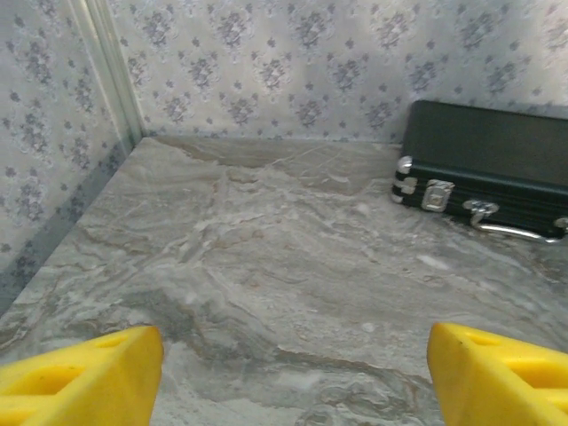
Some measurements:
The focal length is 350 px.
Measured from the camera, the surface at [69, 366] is 2.8 inches away.
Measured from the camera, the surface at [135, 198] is 18.8 inches away.
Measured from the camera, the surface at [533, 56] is 19.6 inches away.
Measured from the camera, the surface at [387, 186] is 19.1 inches away.
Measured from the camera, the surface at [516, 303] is 13.4 inches away.
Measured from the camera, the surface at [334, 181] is 19.5 inches away.
